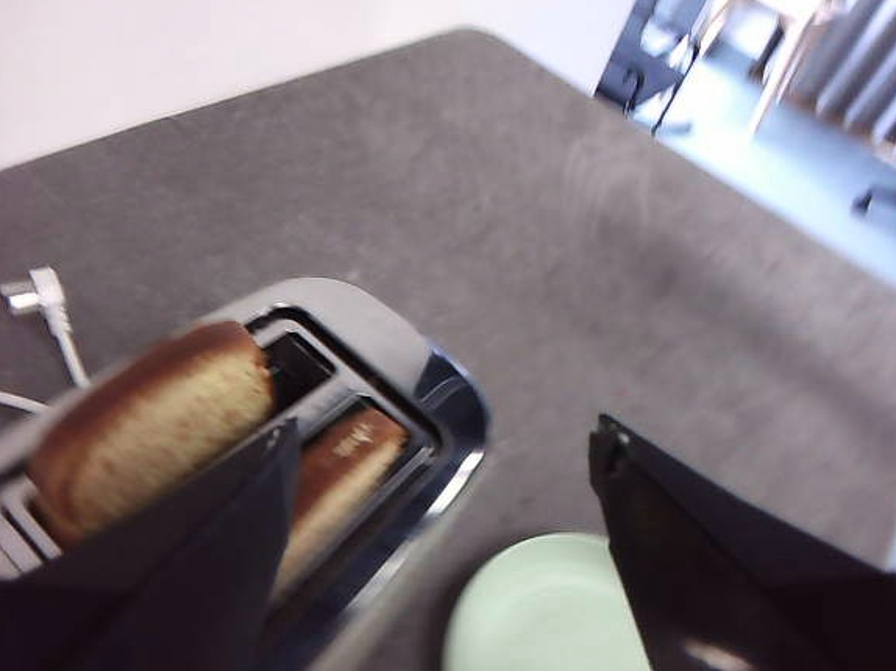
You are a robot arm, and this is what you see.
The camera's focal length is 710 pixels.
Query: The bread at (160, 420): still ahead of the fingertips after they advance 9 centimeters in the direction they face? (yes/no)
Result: yes
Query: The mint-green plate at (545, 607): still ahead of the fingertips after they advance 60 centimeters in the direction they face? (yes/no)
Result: no
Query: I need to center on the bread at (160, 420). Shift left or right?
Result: Hmm, left.
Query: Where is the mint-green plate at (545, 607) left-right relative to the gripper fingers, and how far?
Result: Roughly 6.5 centimeters to the right.
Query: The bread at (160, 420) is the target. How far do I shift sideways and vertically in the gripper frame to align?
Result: It's 12.0 centimeters to the left and 8.0 centimeters down.
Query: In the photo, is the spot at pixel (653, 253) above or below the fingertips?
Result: In the photo, the spot at pixel (653, 253) is above the fingertips.
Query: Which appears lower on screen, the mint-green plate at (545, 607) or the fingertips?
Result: In the photo, the mint-green plate at (545, 607) appears lower than the fingertips.
